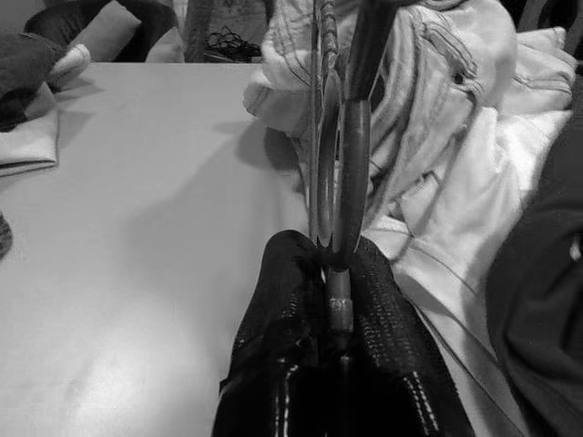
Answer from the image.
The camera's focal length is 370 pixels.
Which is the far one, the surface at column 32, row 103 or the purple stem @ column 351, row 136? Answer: The surface at column 32, row 103.
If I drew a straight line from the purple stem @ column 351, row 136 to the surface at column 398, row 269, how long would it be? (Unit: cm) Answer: 15.7 cm.
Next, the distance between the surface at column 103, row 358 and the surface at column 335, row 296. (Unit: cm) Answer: 15.0 cm.
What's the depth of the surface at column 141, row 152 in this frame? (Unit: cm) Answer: 35.1 cm.
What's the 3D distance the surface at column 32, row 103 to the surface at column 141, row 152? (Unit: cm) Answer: 13.9 cm.
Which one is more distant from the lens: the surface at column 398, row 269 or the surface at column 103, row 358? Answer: The surface at column 398, row 269.
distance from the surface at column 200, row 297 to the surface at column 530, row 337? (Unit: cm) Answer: 15.8 cm.
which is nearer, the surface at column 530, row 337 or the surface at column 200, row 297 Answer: The surface at column 530, row 337.
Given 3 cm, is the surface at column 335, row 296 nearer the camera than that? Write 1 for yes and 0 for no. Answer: 0
